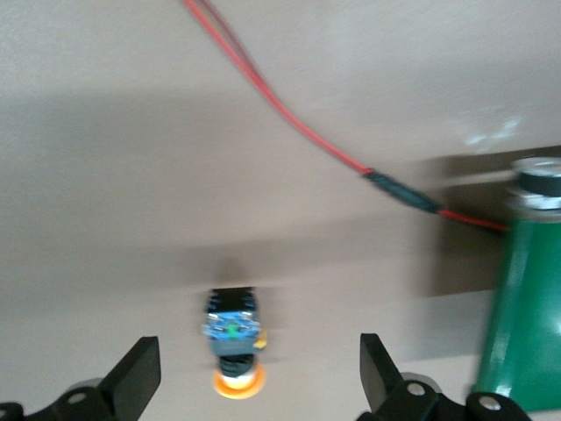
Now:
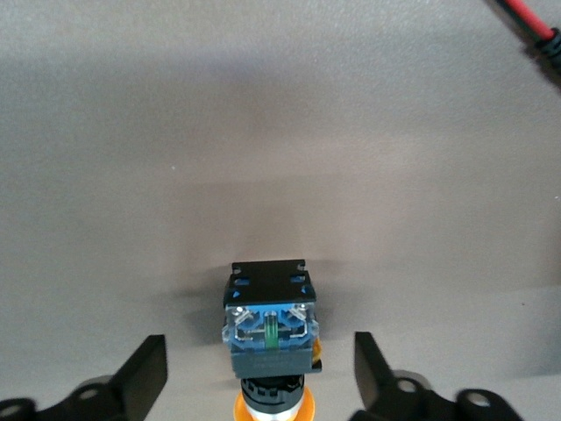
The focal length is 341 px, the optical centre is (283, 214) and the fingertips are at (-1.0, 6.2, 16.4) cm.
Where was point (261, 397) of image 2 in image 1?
[228, 368]
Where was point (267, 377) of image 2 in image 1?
[231, 355]
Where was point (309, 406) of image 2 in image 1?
[261, 375]
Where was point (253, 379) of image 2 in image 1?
[224, 357]
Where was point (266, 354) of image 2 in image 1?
[230, 341]
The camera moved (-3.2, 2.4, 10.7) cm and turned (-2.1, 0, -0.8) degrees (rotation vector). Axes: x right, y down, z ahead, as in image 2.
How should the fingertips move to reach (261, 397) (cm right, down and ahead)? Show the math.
Same point in image 1: (228, 368)
Lens distortion: small
With the camera's turn undone = (228, 368) rotated by (2.1, 0, 0.8) degrees = (227, 352)
Parallax in y = 352 - 397 = -45 px
Pixels from centre = 352 - 214 = 138 px
Depth = (focal length · move down - pixels from centre · move ahead) / parallax = (341 · 2.4 - 138 · 10.7) / (-45) = (818.4 - 1476.6) / (-45) = -658.2 / (-45) = 14.6 cm
Right of the camera = (x - centre x) · depth / focal length = (261 - 283) · 14.6 / 341 = -0.9 cm
Down from the camera = (y - centre y) · depth / focal length = (397 - 214) · 14.6 / 341 = 7.8 cm
Offset = (right, down, depth) - fingertips = (-0.9, 7.8, 14.6) - (-1.0, 6.2, 16.4) = (0.1, 1.6, -1.8) cm
Between the fingers? maybe
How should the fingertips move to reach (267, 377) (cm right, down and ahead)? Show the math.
Same point in image 1: (231, 355)
Lens distortion: small
With the camera's turn undone = (231, 355) rotated by (2.1, 0, 0.8) degrees = (230, 340)
Parallax in x = 230 - 267 = -37 px
Pixels from centre = 230 - 283 = -53 px
Depth = (focal length · move right - pixels from centre · move ahead) / parallax = (341 · (-3.2) - (-53) · 10.7) / (-37) = (-1091.2 - (-567.1)) / (-37) = -524.1 / (-37) = 14.2 cm
Right of the camera = (x - centre x) · depth / focal length = (267 - 283) · 14.2 / 341 = -0.7 cm
Down from the camera = (y - centre y) · depth / focal length = (377 - 214) · 14.2 / 341 = 6.8 cm
Offset = (right, down, depth) - fingertips = (-0.7, 6.8, 14.2) - (-1.0, 6.2, 16.4) = (0.3, 0.6, -2.2) cm
Between the fingers? yes
